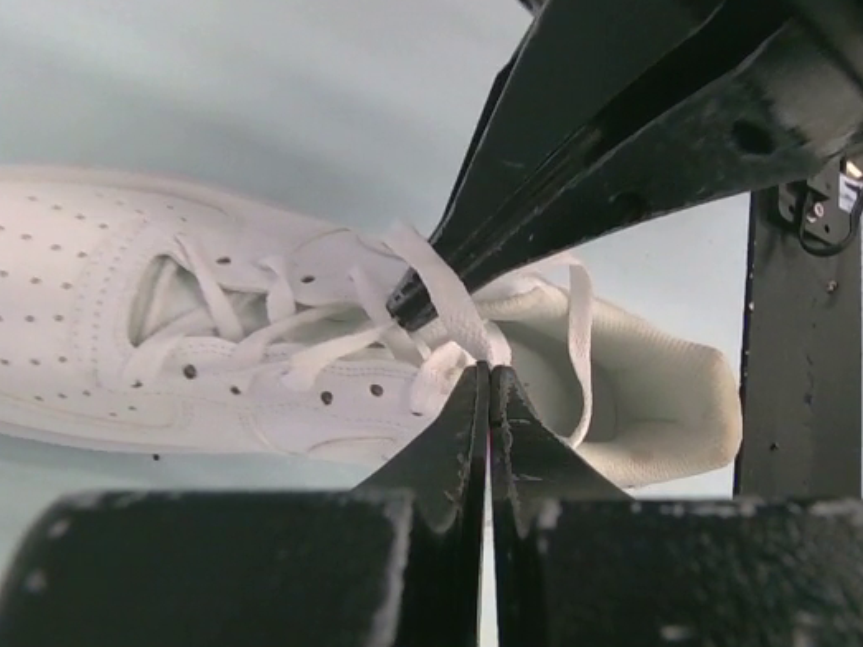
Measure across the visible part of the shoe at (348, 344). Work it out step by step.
Actual span ~ 7.7 cm
Endpoints: (341, 459), (356, 233)
Apparent span = sqrt((356 - 341)**2 + (459 - 233)**2) = 226 px
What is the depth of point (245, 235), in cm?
20.6
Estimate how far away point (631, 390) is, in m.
0.259
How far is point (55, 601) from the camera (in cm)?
3.1
